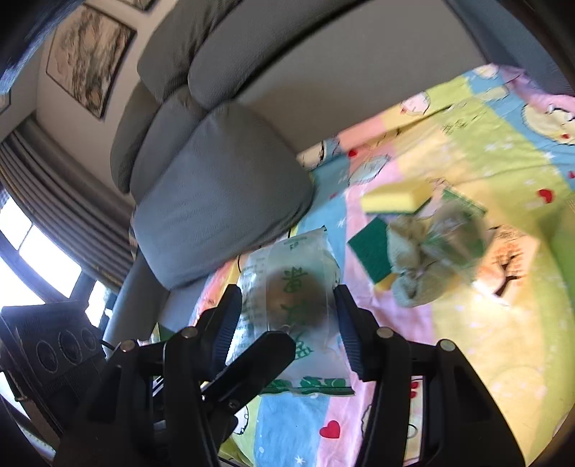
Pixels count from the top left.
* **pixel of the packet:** column 294, row 298
